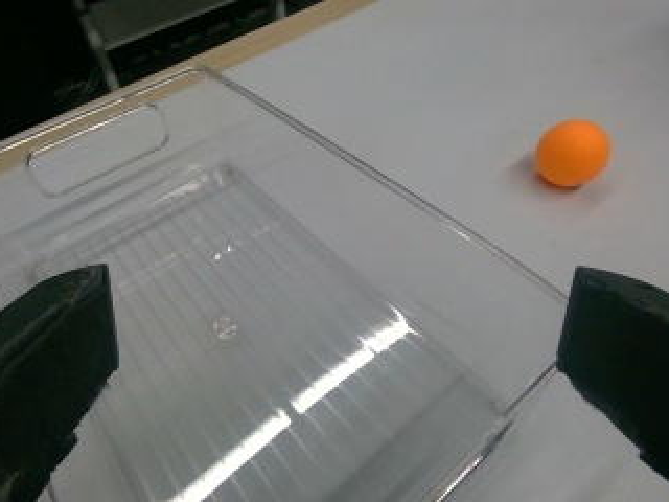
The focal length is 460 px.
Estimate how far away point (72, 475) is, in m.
0.204
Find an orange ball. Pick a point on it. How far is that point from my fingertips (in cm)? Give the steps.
Where the fingertips would meet: at (335, 281), depth: about 11.4 cm
Orange ball: at (573, 153), depth: about 26.9 cm
Forward = object depth - fingertip depth = 26.9 - 11.4 = 15.5 cm
Right of the fingertips: about 15.6 cm
Down from the fingertips: about -6.6 cm
Distance = sqrt(forward^2 + right^2 + down^2) = sqrt(15.5^2 + 15.6^2 + (-6.6)^2) = 23.0 cm
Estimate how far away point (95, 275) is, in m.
0.081
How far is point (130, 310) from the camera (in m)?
0.263
